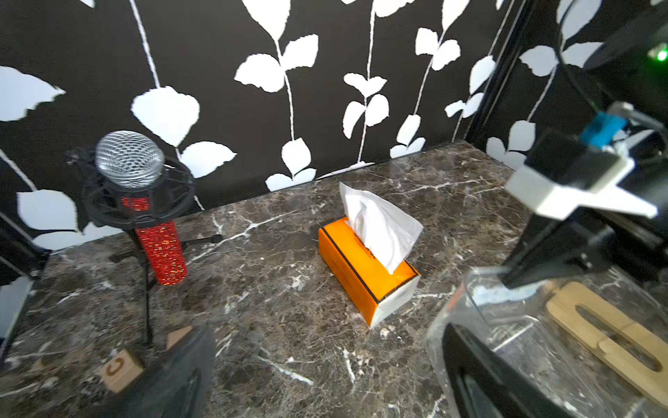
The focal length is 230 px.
- What 3D move, in the hand's own frame, puts the fingertips on the marble at (302, 362)?
- 3.5 cm to the left, 24.6 cm down and 13.6 cm forward from the fingertips.
- How far are the tips of the gripper jaws from the tissue box at (379, 291)?
- 24.8 cm from the fingertips.
